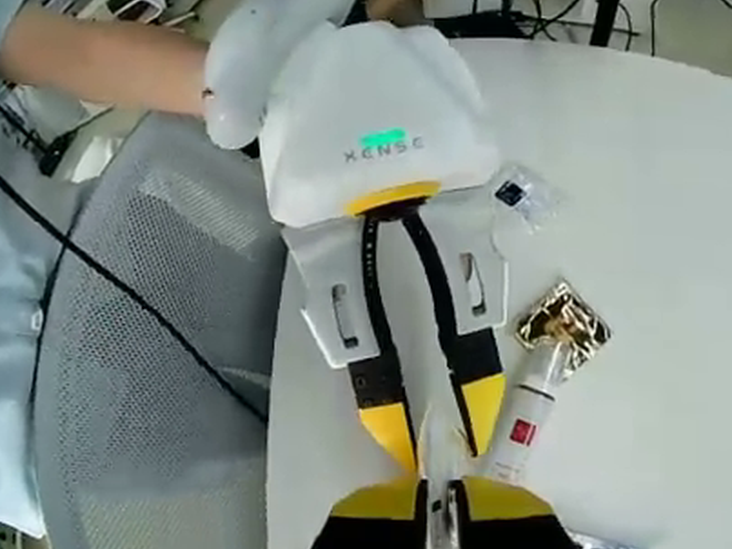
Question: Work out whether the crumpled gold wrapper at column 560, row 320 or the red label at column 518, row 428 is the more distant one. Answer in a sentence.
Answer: Between the red label at column 518, row 428 and the crumpled gold wrapper at column 560, row 320, the one that lies farther from the camera is the crumpled gold wrapper.

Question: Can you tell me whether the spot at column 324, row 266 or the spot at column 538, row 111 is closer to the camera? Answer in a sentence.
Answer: Between the spot at column 538, row 111 and the spot at column 324, row 266, the nearer to the camera turns out to be the spot at column 324, row 266.

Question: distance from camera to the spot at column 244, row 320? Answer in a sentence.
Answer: Relative to the camera, the spot at column 244, row 320 sits at a depth of 32.7 centimeters.

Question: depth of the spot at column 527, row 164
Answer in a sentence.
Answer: The depth at the spot at column 527, row 164 is 33.3 centimeters.

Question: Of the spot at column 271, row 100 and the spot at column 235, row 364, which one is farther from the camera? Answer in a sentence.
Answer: Comparing the spot at column 235, row 364 with the spot at column 271, row 100, the object at greater depth is the spot at column 235, row 364.

